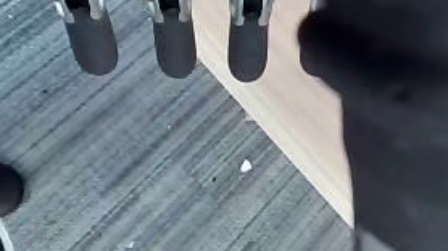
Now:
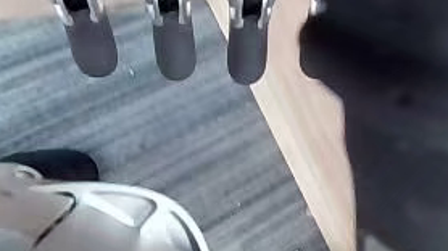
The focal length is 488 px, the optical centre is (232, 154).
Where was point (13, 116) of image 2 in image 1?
out of view
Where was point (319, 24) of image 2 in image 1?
on the gripper
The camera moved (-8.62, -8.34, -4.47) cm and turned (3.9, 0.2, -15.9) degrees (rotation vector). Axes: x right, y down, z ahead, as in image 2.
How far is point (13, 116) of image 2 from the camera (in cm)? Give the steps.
Same point in image 1: out of view, so can't triangulate
Estimated depth: about 58.3 cm
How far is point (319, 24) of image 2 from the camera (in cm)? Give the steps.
Same point in image 1: it moves with the camera, so can't triangulate
Estimated depth: about 6.0 cm
